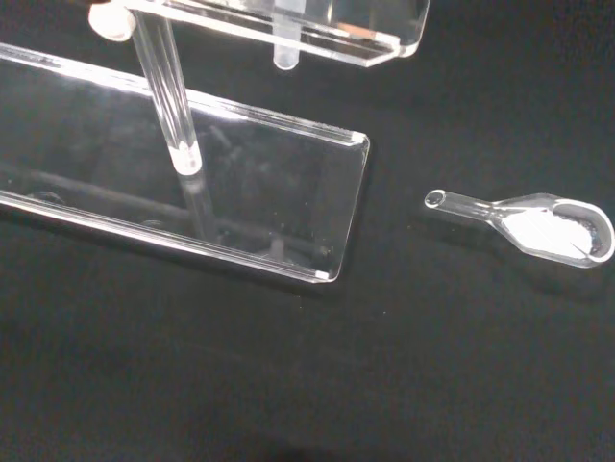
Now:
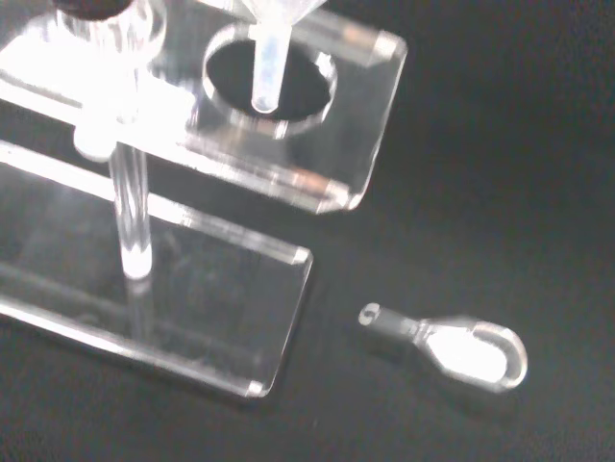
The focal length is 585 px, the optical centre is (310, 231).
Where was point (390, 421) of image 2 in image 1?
[465, 304]
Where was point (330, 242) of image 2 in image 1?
[389, 121]
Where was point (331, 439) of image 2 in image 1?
[402, 325]
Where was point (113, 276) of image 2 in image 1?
[166, 178]
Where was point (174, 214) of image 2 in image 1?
[217, 107]
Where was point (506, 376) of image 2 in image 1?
[593, 253]
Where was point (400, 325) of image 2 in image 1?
[471, 206]
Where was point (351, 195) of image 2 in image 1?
[403, 46]
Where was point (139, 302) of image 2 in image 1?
[196, 200]
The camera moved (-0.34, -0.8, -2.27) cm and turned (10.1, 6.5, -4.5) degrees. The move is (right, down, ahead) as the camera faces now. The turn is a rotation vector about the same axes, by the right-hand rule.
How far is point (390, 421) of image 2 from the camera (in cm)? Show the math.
In image 1: (465, 304)
Lens distortion: small
Corrected for the turn = (465, 304) rotated by (-10.1, -6.5, 4.5) degrees = (390, 419)
Shift in y = 419 - 421 = -2 px, too small to triangulate
Depth by eye: about 34.8 cm
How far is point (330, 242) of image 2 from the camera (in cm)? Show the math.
In image 1: (389, 121)
Lens distortion: small
Corrected for the turn = (389, 121) rotated by (-10.1, -6.5, 4.5) degrees = (325, 230)
Shift in y = 230 - 242 = -12 px
Pixels from centre = 230 - 231 = -1 px
Depth = (focal length * move down - pixels from centre * move ahead) / shift = (585 * (-0.8) - (-1) * (-2.27)) / (-12) = (-468 - 2.27) / (-12) = -470.27 / (-12) = 39.2 cm
